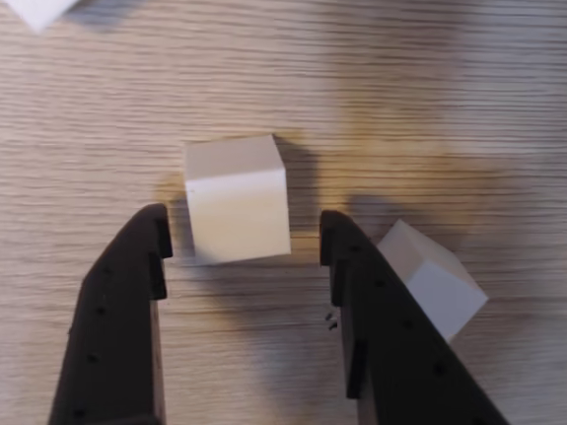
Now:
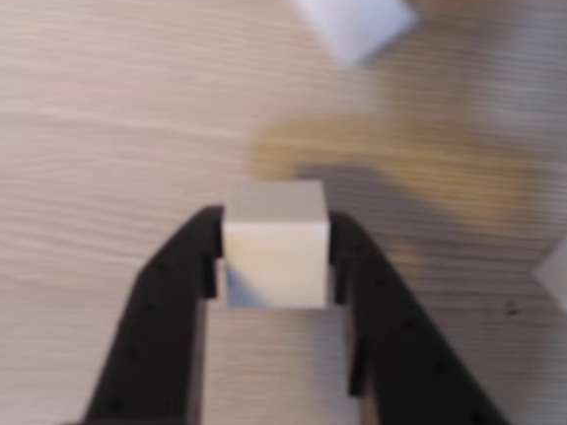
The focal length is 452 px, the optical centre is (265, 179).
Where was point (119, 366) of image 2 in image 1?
on the gripper
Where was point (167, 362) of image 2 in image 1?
on the gripper
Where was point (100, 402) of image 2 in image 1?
on the gripper
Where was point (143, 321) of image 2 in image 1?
on the gripper
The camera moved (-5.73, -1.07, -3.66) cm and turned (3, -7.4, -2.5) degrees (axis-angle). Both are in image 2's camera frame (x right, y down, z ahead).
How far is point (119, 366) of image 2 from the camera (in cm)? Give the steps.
Match in image 1: it moves with the camera, so can't triangulate
Depth ≈ 7.1 cm
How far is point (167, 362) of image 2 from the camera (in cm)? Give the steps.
Match in image 1: it moves with the camera, so can't triangulate
Depth ≈ 7.2 cm
